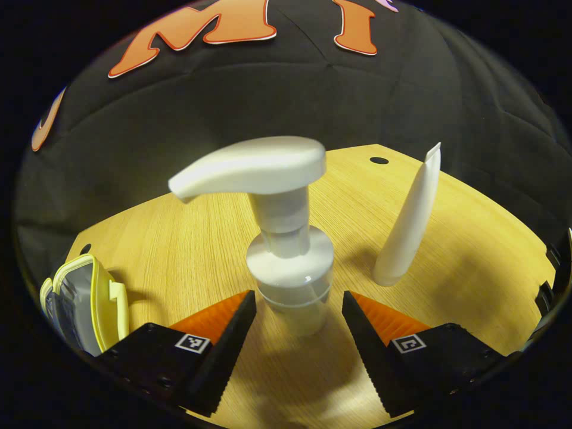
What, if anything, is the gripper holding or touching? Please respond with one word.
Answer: Nothing
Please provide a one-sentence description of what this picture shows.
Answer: A wide-angle view shows a gripper with black and orange fingers in front of a white pump bottle on a wooden table, with a slender white object to the right, a yellow-edged item to the left, and a dark backdrop bearing orange lettering.
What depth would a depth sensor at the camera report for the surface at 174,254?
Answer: approx. 26.0 cm
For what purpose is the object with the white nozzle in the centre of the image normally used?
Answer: It is normally used to dispense a liquid, such as soap or lotion, by pressing down on its top.
